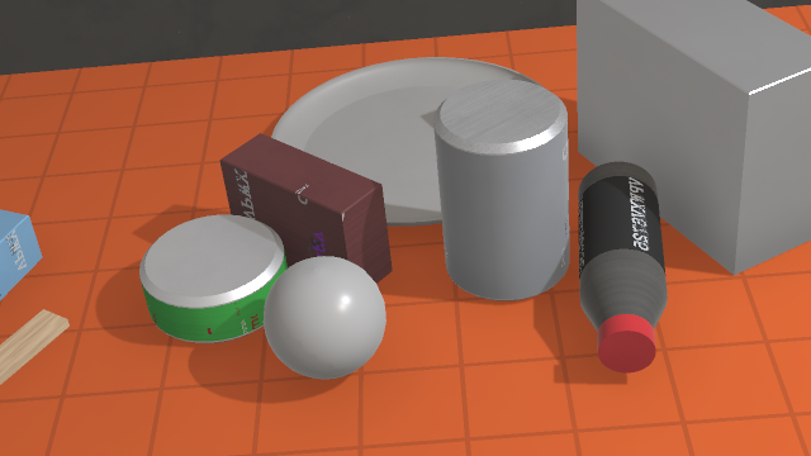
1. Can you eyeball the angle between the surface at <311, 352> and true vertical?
7°.
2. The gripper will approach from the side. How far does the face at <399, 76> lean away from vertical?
67°.
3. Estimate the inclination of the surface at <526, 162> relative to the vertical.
0°.
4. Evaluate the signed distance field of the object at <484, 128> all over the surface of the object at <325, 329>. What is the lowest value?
5.7 centimeters.
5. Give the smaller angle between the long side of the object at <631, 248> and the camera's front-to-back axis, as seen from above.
9°.
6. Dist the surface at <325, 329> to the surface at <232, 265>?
9.9 centimeters.
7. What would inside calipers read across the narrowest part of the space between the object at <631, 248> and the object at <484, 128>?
0.5 centimeters.
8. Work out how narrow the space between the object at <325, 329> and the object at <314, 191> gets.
1.8 centimeters.
